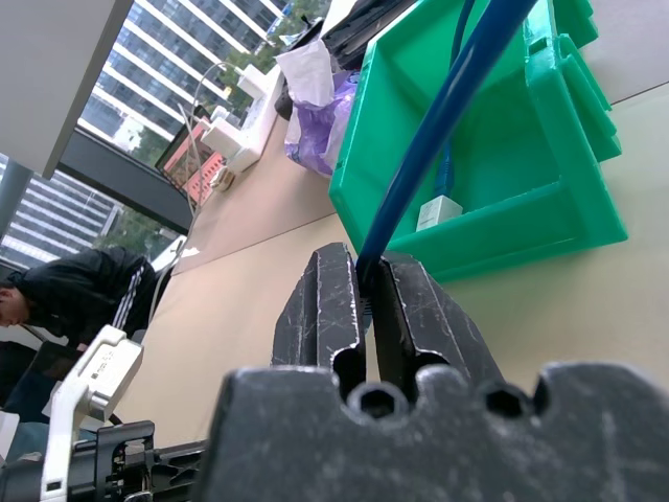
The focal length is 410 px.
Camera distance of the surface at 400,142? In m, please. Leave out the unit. 0.265
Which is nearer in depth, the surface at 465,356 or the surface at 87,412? surface at 465,356
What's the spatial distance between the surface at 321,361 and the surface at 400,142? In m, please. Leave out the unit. 0.226
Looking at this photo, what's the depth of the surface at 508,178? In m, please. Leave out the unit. 0.233
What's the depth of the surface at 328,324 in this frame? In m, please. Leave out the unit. 0.067
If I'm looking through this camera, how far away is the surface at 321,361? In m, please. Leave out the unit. 0.062
